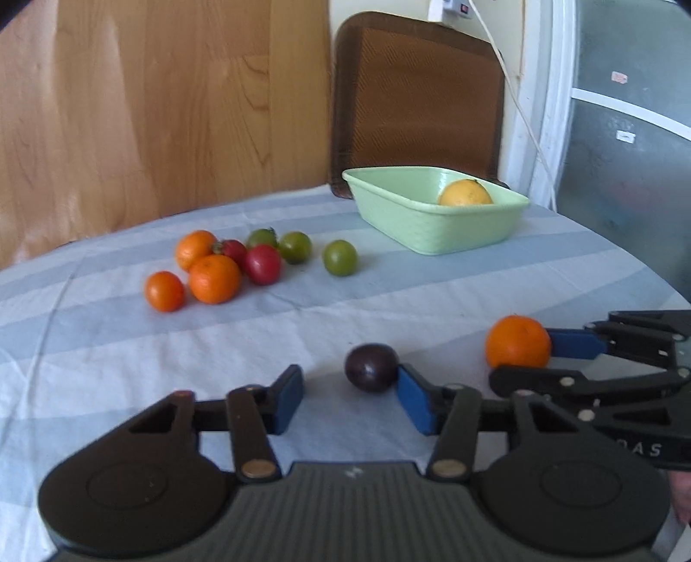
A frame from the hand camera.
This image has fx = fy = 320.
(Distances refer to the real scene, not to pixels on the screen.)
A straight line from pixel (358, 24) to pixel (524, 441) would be 51.5 centimetres long.
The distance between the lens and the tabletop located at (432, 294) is 24.2 centimetres.
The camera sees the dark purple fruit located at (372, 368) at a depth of 14.4 centimetres.
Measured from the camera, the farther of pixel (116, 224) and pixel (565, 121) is pixel (565, 121).
